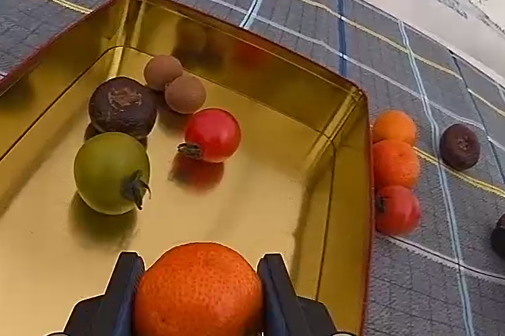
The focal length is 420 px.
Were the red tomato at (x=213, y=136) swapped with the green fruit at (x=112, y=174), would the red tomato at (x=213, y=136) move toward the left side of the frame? Yes.
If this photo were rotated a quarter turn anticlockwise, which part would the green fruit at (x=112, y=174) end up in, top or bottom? Bottom.
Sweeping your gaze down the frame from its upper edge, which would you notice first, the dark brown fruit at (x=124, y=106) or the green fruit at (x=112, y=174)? The dark brown fruit.
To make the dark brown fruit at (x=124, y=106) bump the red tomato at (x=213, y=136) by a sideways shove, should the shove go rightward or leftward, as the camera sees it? Rightward.
